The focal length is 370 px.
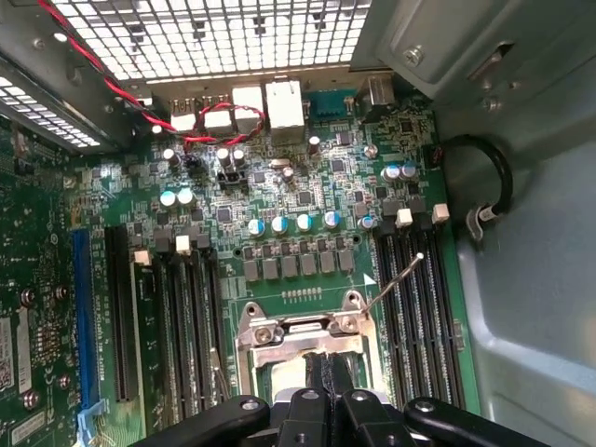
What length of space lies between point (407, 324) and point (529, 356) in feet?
0.190

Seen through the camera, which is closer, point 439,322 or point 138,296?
point 138,296

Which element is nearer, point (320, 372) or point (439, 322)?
point (320, 372)

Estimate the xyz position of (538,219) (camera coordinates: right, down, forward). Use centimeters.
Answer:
(10.0, -0.4, 15.1)

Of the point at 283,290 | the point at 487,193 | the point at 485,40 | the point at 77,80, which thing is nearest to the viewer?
the point at 485,40

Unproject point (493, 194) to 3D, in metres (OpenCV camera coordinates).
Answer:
(0.095, -0.016, 0.176)

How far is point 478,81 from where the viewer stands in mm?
150

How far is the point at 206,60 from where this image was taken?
16.3 centimetres

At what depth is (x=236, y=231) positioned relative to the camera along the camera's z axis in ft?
0.670

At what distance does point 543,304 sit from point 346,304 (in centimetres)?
9.1

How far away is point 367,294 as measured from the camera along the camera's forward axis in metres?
0.204

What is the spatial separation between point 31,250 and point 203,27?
0.385ft

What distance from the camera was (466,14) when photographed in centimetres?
11.7

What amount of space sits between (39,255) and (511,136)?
0.212m

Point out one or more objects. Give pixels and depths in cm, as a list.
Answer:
- motherboard [307, 199]: 20.7 cm

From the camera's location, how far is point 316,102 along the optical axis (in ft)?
0.681

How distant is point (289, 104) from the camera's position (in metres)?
0.183

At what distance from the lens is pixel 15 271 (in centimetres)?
14.4
